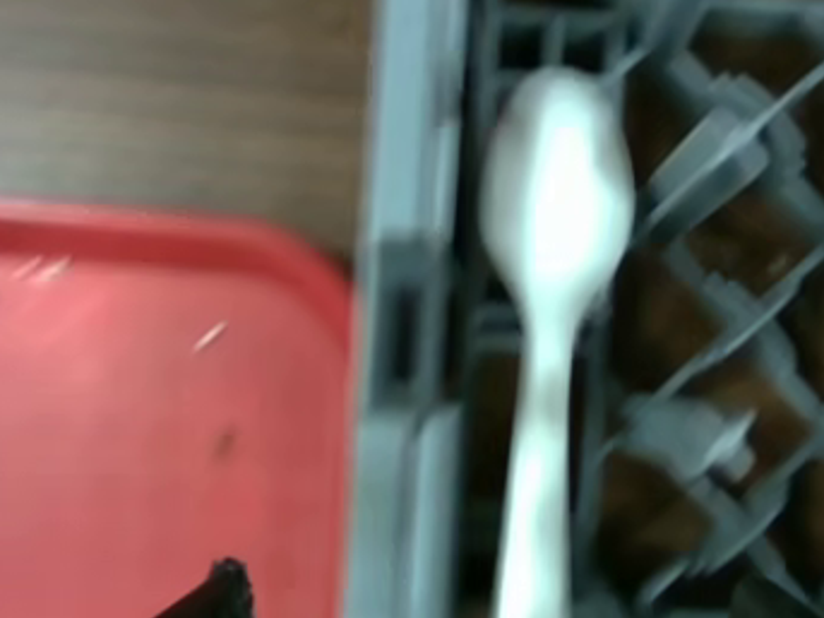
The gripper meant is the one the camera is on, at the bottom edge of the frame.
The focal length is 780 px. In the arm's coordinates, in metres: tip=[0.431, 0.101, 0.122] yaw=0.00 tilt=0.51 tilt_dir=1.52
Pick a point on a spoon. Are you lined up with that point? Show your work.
Spoon: pixel (553, 220)
Going straight down, the gripper lands at: (480, 490)
Gap right in the picture: about 0.013 m
Gap up in the picture: about 0.058 m
Picture right, in the arm's axes = (cos(yaw), sin(yaw)) = (cos(0.00), sin(0.00)) = (1.000, 0.000)
Picture up, in the arm's axes = (-sin(yaw), cos(yaw)) = (0.000, 1.000)
Move = gap right * picture right + gap up * picture up = 0.013 * (1.000, 0.000) + 0.058 * (0.000, 1.000) = (0.013, 0.058) m
Goal = tip + move = (0.431, 0.101) + (0.013, 0.058) = (0.444, 0.159) m
Distance to move = sqrt(0.013^2 + 0.058^2) = 0.059 m
Lined up (within 0.02 m)? 0.059 >= 0.02, so no
